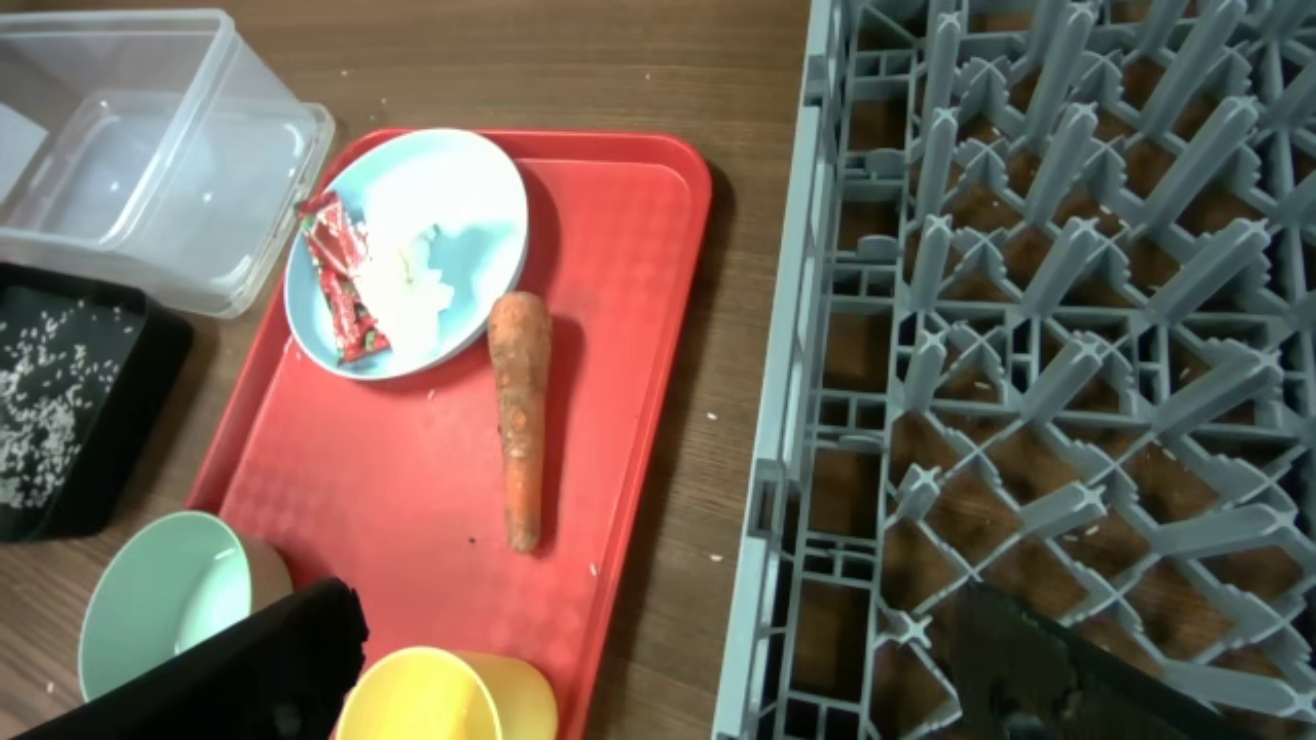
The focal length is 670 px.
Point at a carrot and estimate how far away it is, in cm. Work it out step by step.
Location: (519, 317)
Edges: (519, 292), (519, 551)
Size in pixels = 551 - 292 = 259 px
Actual size: about 14.3 cm
Distance from the camera = focal length * actual size / size in pixels = 670 * 14.3 / 259 = 37.0 cm
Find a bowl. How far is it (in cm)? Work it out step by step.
Location: (194, 576)
Edges: (81, 635), (252, 541)
Size in pixels = sqrt((252 - 81)^2 + (635 - 541)^2) = 195 px
Actual size: about 11.5 cm
Distance from the camera = focal length * actual size / size in pixels = 670 * 11.5 / 195 = 39.5 cm
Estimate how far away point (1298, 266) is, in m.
0.295
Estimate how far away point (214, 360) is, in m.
0.484
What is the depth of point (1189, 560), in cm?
27.4
